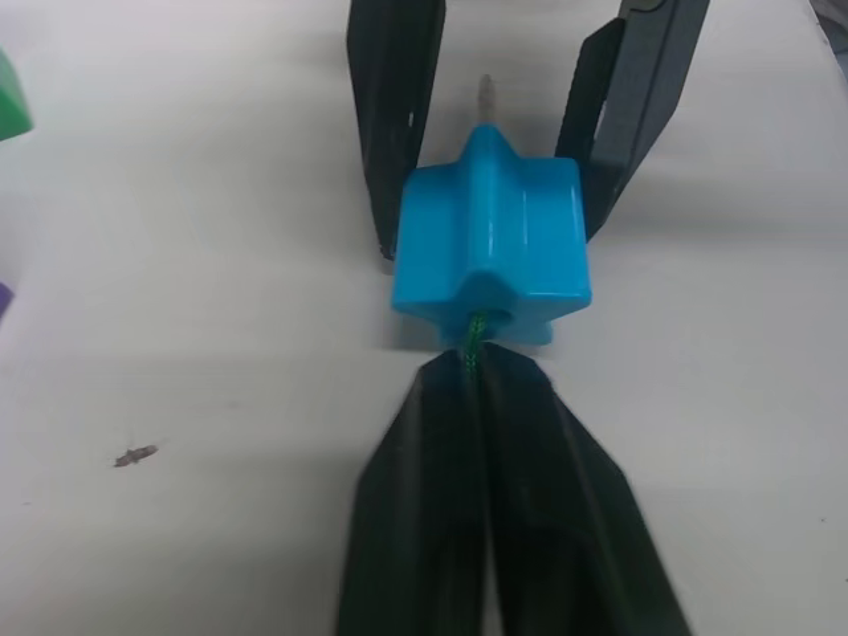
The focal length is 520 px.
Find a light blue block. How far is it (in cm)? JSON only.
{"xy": [493, 235], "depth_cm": 8.0}
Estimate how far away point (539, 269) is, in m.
0.083
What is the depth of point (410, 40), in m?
0.090
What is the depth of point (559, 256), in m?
0.084
